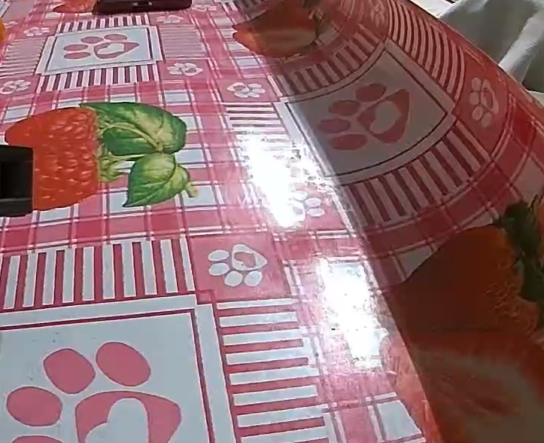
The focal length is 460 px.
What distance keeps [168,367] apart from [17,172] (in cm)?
7.0

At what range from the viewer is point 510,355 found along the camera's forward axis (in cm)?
12.6

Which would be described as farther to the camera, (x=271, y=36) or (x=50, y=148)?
(x=271, y=36)

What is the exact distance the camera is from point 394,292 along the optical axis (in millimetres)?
154

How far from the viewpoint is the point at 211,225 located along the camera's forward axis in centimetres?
16.5

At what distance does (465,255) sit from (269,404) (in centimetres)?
8.6

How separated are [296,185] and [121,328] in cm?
9.3

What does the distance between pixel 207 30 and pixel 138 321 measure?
0.795 feet

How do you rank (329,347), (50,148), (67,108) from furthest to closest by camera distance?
(67,108) > (50,148) > (329,347)

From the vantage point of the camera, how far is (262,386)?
0.12 metres

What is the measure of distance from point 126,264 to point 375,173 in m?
0.11

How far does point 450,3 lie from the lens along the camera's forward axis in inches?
35.19

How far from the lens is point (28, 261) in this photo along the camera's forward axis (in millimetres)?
141

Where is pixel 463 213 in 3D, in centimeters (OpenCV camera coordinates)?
(7.0, -0.6, 16.2)

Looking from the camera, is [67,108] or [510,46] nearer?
[67,108]

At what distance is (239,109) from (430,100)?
0.301ft

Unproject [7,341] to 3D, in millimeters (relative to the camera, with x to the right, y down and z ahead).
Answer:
(-78, 33, 118)

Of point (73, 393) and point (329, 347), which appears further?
point (329, 347)

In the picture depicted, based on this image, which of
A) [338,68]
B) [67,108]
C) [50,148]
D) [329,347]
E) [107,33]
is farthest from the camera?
[107,33]

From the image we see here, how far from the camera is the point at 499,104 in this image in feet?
0.49

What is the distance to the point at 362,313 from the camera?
0.15m

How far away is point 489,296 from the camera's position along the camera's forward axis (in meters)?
0.14

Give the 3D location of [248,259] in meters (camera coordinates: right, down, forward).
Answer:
(-0.008, 0.013, 0.156)
